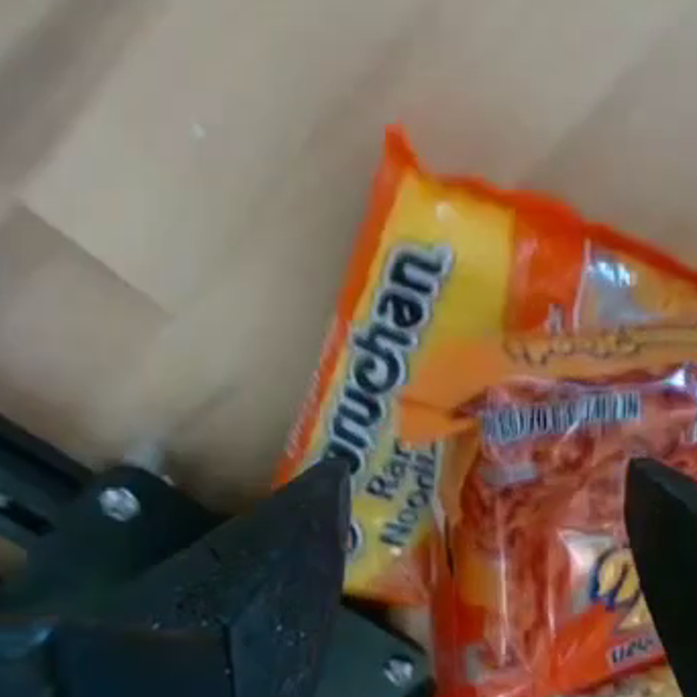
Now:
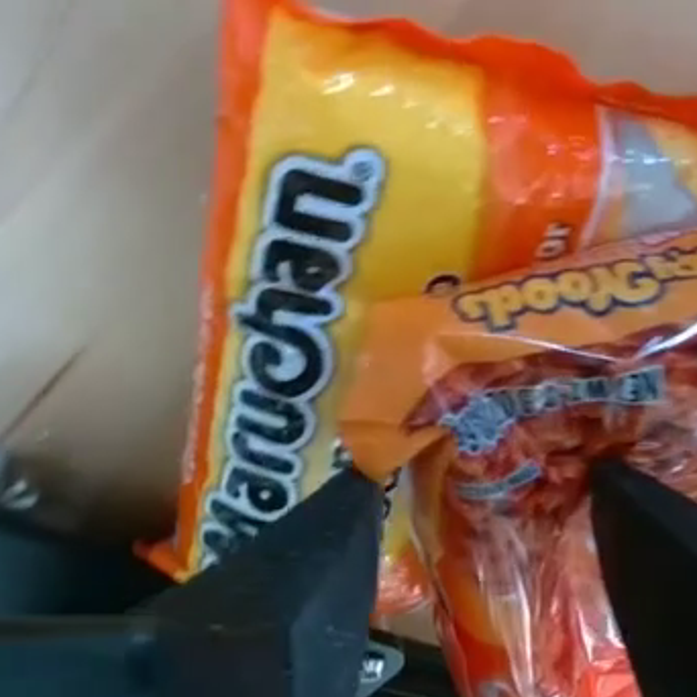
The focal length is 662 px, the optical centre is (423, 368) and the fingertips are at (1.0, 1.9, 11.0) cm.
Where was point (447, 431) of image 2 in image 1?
[481, 422]
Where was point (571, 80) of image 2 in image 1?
[571, 221]
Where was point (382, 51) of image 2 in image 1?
[461, 194]
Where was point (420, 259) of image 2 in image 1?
[470, 314]
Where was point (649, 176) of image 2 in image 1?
[610, 289]
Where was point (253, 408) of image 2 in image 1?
[350, 399]
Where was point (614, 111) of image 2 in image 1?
[595, 243]
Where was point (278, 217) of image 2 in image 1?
[391, 277]
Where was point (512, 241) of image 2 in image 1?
[527, 313]
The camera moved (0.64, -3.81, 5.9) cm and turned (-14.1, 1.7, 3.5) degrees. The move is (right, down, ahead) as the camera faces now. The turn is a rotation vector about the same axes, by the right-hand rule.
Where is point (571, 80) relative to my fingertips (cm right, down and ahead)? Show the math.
Same point in image 1: (571, 221)
Lens distortion: small
Without the rotation = (571, 221) rotated by (14.1, -1.7, -3.5) degrees = (548, 29)
Disparity in y = 29 - 80 = -51 px
Pixels from centre = 29 - 368 = -339 px
Depth = (focal length * move down - pixels from centre * move ahead) / disparity = (662 * (-3.81) - (-339) * 5.9) / (-51) = (-2522.22 - (-2000.1)) / (-51) = -522.12 / (-51) = 10.2 cm
Right of the camera = (x - centre x) * depth / focal length = (571 - 423) * 10.2 / 662 = 2.3 cm
Down from the camera = (y - centre y) * depth / focal length = (80 - 368) * 10.2 / 662 = -4.4 cm
From the fingertips = (right, down, depth) - fingertips = (2.3, -4.4, 10.2) - (1.0, 1.9, 11.0) = (1.3, -6.3, -0.8) cm
Between the fingers? no
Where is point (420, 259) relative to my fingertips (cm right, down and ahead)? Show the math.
Same point in image 1: (470, 314)
Lens distortion: small
Without the rotation = (470, 314) rotated by (14.1, -1.7, -3.5) degrees = (443, 141)
Disparity in y = 141 - 259 = -118 px
Pixels from centre = 141 - 368 = -227 px
Depth = (focal length * move down - pixels from centre * move ahead) / disparity = (662 * (-3.81) - (-227) * 5.9) / (-118) = (-2522.22 - (-1339.3)) / (-118) = -1182.92 / (-118) = 10.0 cm
Right of the camera = (x - centre x) * depth / focal length = (420 - 423) * 10.0 / 662 = 0.0 cm
Down from the camera = (y - centre y) * depth / focal length = (259 - 368) * 10.0 / 662 = -1.6 cm
From the fingertips = (right, down, depth) - fingertips = (0.0, -1.6, 10.0) - (1.0, 1.9, 11.0) = (-1.0, -3.5, -1.0) cm
Between the fingers? no
